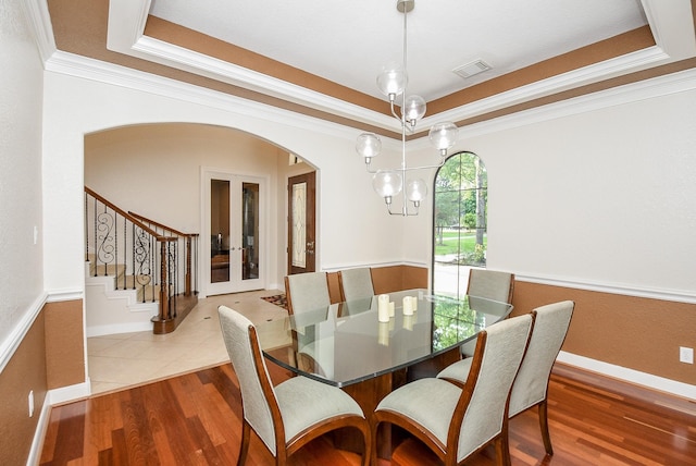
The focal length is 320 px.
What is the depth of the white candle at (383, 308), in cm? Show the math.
Edge pixels: (383, 294), (383, 322)
True size: about 20.9 cm
Size in pixels = 322 - 294 = 28 px
Depth = focal length * true size / size in pixels = 320 * 20.9 / 28 = 238.9 cm
